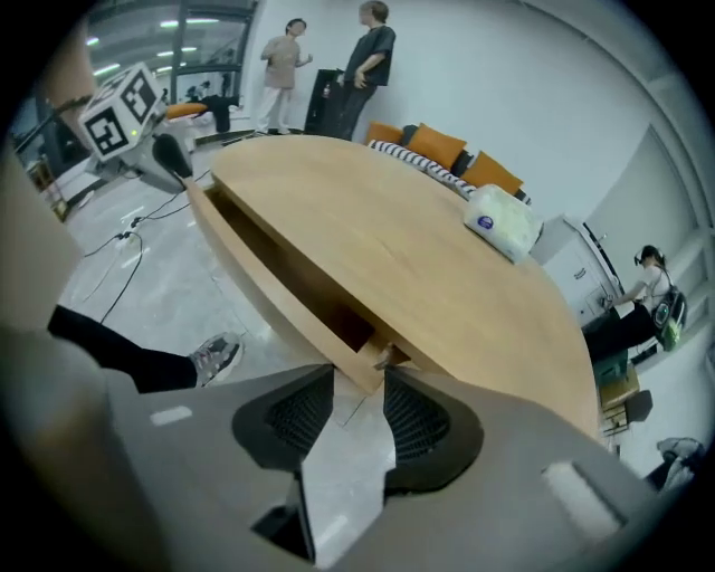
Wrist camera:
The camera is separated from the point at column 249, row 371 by 0.395 metres.
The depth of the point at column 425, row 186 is 0.334 metres.
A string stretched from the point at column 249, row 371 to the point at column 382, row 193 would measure 0.539 metres.
